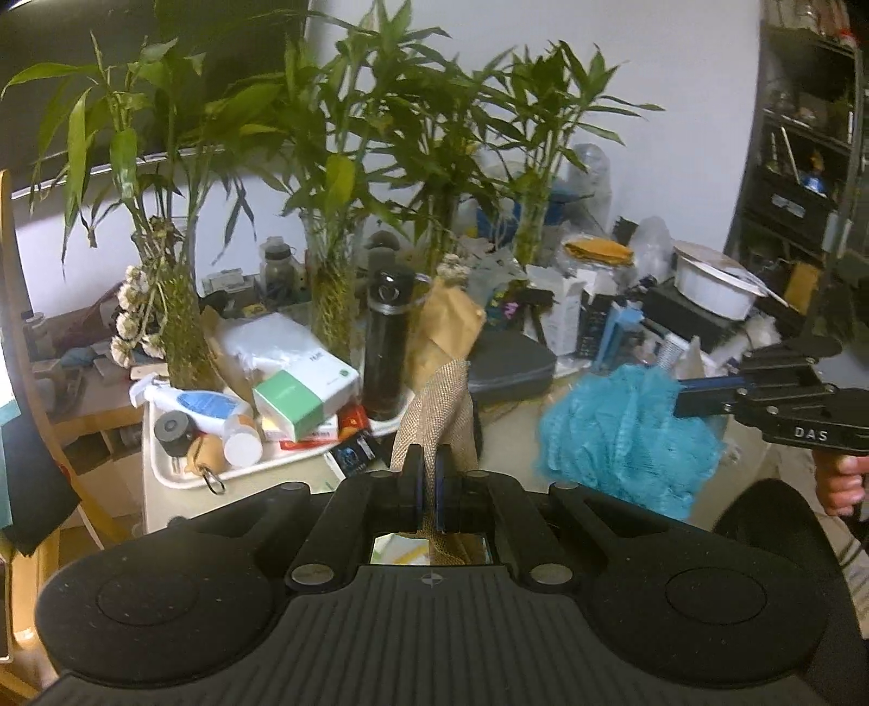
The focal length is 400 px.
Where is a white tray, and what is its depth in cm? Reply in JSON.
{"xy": [179, 479], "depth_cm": 45.6}
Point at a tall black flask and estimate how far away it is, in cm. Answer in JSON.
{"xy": [390, 285], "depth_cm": 52.0}
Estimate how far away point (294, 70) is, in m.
0.422
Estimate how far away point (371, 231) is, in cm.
111.6
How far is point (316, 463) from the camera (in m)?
0.540
